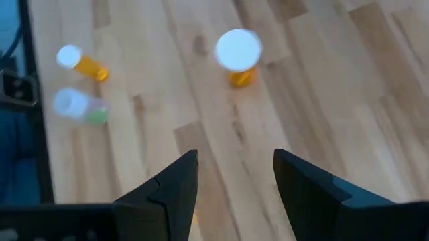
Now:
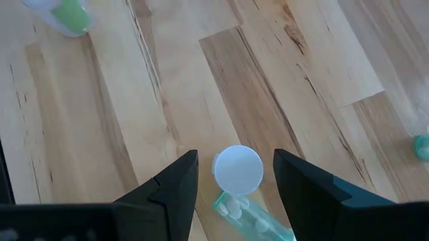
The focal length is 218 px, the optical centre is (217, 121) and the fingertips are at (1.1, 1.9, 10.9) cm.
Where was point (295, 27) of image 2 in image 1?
[240, 122]
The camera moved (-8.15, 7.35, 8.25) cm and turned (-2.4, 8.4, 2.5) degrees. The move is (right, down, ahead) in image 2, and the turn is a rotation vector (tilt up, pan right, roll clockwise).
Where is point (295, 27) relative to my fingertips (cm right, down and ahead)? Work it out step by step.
In image 1: (240, 122)
Lens distortion: small
Corrected for the turn = (240, 122) rotated by (2.4, -8.4, -2.5) degrees = (208, 113)
Disparity in x = 208 - 295 = -87 px
Pixels from centre = 208 - 217 = -9 px
Depth = (focal length * move right - pixels from centre * move ahead) / disparity = (218 * (-8.15) - (-9) * 8.25) / (-87) = (-1776.7 - (-74.25)) / (-87) = -1702.45 / (-87) = 19.6 cm
Right of the camera = (x - centre x) * depth / focal length = (295 - 217) * 19.6 / 218 = 7.0 cm
Down from the camera = (y - centre y) * depth / focal length = (27 - 121) * 19.6 / 218 = -8.5 cm
Offset = (right, down, depth) - fingertips = (7.0, -8.5, 19.6) - (1.1, 1.9, 10.9) = (5.9, -10.4, 8.7) cm
Would closing now pinch that exact spot? no
